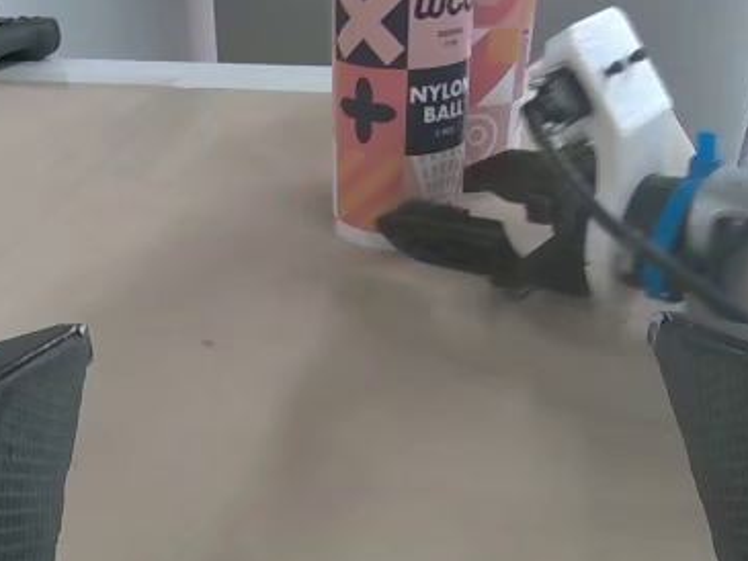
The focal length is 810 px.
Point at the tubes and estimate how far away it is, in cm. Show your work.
Location: (406, 58)
Edges: (333, 84), (468, 84)
Size in pixels = 468 - 333 = 135 px
True size ≈ 7.0 cm
Depth = focal length * true size / size in pixels = 810 * 7.0 / 135 = 42.0 cm
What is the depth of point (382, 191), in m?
0.42
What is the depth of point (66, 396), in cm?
9.2
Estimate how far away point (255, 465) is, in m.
0.28
